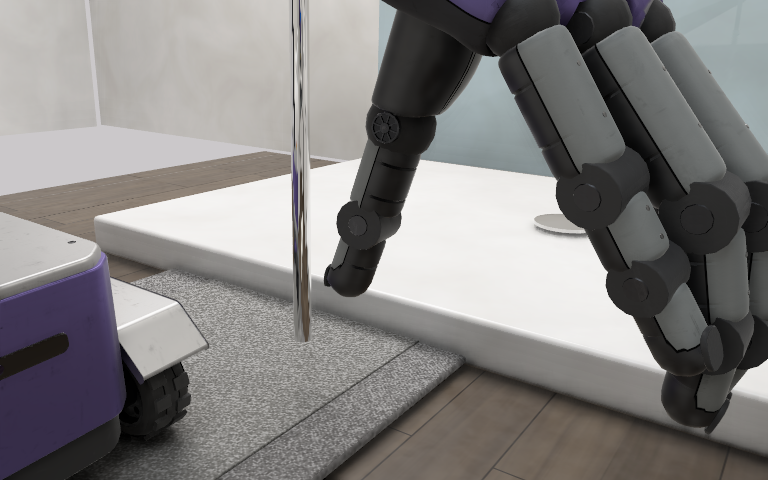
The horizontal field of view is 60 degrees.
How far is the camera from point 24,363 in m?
0.626

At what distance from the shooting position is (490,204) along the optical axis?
180.9 cm

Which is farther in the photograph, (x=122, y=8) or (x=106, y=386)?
(x=122, y=8)

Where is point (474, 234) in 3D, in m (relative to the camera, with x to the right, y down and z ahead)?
(0.207, -0.013, 1.521)

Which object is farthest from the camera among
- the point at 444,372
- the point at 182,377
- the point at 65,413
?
the point at 444,372

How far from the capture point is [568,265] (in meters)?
1.324

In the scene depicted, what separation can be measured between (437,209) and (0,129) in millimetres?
2683

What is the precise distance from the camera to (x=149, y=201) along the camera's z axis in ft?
6.957

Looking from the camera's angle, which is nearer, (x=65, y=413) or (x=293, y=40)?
(x=65, y=413)

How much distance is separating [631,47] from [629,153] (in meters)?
0.038

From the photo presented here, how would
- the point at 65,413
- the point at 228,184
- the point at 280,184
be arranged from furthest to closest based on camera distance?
the point at 228,184, the point at 280,184, the point at 65,413

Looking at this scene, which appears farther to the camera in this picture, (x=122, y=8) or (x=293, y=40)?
(x=122, y=8)

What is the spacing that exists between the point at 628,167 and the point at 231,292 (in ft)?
3.836

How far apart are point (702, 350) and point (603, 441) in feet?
2.411

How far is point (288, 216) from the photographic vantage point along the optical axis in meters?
1.634

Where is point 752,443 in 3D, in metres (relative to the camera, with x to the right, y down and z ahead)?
(0.480, 0.265, 0.865)

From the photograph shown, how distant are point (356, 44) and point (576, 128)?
2674 millimetres

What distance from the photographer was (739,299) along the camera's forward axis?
0.238 metres

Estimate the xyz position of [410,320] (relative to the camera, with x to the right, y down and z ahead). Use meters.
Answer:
(0.045, 0.137, 1.131)

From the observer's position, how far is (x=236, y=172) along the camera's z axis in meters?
2.610

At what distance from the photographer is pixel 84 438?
2.327ft

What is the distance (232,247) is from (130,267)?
0.299m

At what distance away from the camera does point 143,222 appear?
1549 mm
